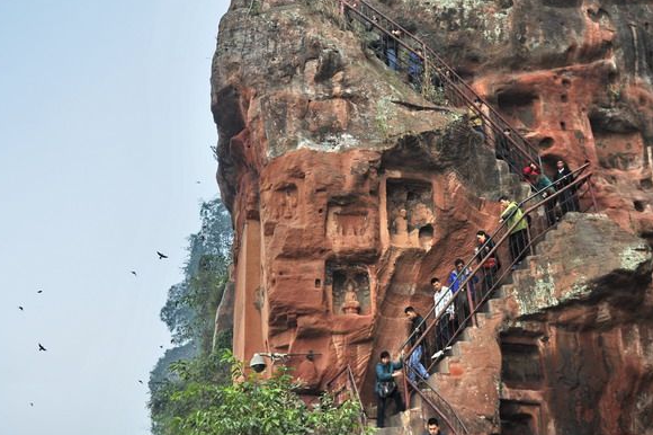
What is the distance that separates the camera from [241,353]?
18218 mm

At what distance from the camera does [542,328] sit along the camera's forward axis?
13834 millimetres

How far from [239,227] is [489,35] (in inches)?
334

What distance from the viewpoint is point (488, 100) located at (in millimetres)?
19156

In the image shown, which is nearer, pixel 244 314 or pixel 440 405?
pixel 440 405

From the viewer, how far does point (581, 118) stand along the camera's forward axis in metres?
19.2

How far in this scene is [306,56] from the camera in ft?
56.1

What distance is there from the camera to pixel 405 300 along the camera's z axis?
15615 millimetres

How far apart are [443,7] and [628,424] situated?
11.3 meters

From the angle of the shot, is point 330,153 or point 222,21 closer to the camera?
point 330,153

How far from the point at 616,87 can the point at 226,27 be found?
33.9 ft

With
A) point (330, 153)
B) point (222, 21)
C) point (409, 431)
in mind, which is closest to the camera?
point (409, 431)

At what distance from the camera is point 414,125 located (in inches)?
639

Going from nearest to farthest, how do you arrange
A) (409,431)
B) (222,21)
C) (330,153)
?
(409,431) → (330,153) → (222,21)

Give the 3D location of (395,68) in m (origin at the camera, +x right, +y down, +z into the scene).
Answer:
(1.74, -3.75, 18.73)

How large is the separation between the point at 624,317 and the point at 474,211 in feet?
12.0

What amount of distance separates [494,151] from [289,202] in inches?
192

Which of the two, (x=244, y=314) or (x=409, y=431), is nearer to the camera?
(x=409, y=431)

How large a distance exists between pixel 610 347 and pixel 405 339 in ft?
12.7

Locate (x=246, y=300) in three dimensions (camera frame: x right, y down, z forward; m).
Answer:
(-1.89, 1.94, 18.00)

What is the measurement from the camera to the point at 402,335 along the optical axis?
1546 centimetres

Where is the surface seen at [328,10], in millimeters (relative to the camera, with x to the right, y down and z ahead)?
(44, -5182, 18652)

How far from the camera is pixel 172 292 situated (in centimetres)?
6006
